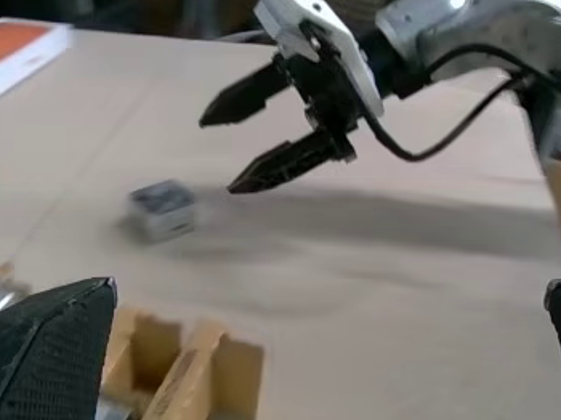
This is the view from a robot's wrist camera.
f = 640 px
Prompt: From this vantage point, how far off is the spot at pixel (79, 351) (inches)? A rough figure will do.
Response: The spot at pixel (79, 351) lies at roughly 3 in from the camera.

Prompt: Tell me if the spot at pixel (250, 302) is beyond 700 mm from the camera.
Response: No.

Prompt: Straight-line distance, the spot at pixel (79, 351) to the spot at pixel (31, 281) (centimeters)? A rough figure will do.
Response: The segment joining the spot at pixel (79, 351) and the spot at pixel (31, 281) has a length of 34 cm.

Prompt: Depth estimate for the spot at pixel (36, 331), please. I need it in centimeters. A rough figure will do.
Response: From where the picture was taken, the spot at pixel (36, 331) is about 7 cm away.

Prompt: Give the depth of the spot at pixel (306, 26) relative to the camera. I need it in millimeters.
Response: The spot at pixel (306, 26) sits 382 mm from the camera.

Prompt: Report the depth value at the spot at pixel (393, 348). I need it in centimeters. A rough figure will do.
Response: The spot at pixel (393, 348) appears at a camera distance of 36 cm.

